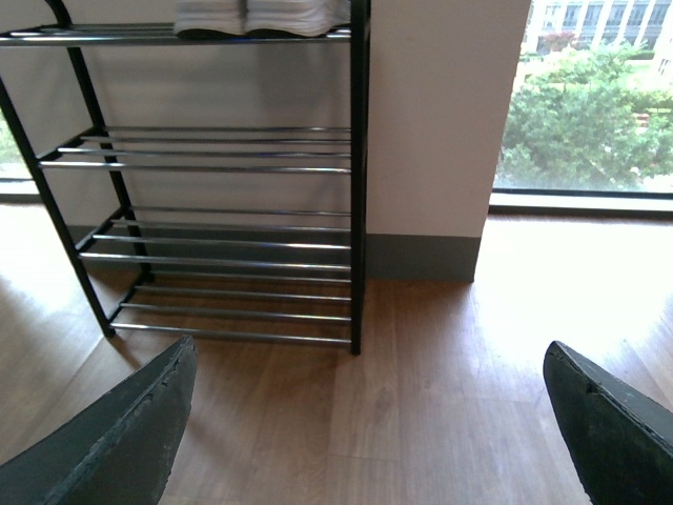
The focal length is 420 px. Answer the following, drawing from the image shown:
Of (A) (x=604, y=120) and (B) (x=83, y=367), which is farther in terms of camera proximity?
(A) (x=604, y=120)

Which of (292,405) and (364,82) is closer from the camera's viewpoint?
(364,82)

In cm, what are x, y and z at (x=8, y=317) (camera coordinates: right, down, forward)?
(-71.2, 13.0, 90.0)

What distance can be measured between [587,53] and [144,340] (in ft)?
4.06

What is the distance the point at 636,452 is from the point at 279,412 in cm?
67.6

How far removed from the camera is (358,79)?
0.52 m

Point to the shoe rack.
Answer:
(231, 242)

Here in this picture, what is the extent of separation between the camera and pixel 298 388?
2.402 ft

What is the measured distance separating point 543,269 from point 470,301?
23.7 centimetres

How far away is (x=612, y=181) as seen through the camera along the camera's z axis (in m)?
1.22

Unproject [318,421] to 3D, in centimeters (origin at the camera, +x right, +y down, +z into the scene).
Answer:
(-3.0, 26.6, 67.7)

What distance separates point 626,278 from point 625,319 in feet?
0.53

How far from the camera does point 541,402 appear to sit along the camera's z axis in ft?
2.26

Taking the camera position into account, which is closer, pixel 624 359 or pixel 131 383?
pixel 131 383

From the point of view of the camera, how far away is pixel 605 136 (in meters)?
1.16

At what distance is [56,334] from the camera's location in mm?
850

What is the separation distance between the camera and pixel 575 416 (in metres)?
0.09

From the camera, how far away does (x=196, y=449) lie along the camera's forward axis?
25.27 inches
